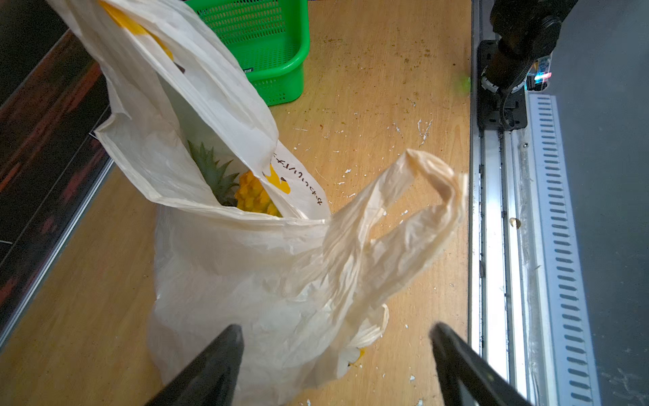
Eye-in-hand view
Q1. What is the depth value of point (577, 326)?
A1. 277 mm

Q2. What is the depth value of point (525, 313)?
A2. 290 mm

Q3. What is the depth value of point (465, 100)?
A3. 419 mm

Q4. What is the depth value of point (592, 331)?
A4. 273 mm

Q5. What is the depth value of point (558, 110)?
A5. 380 mm

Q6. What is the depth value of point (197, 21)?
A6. 142 mm

